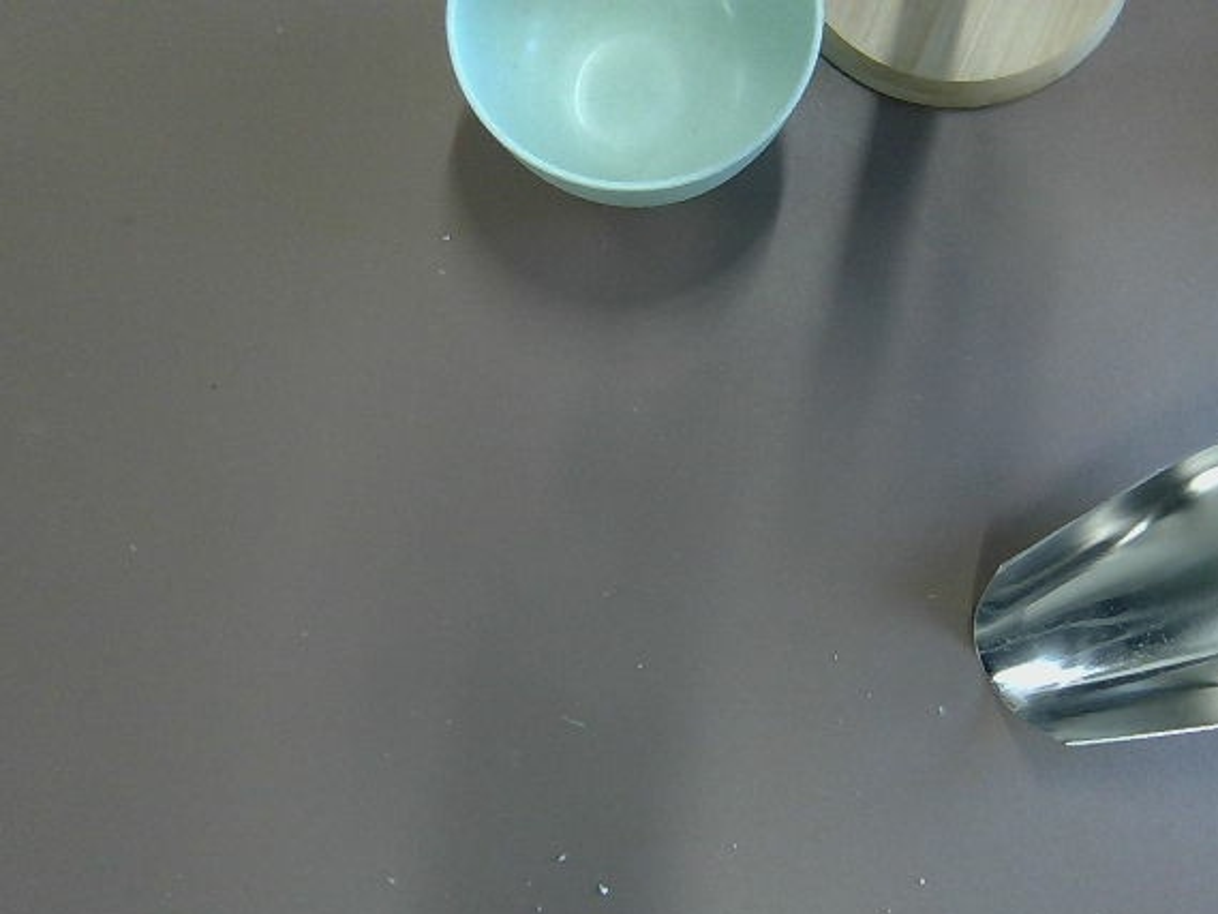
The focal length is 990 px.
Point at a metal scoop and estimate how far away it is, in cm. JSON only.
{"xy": [1201, 604], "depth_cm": 35.3}
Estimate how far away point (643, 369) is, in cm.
39.4
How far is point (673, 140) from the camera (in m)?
0.397
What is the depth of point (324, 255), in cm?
40.3
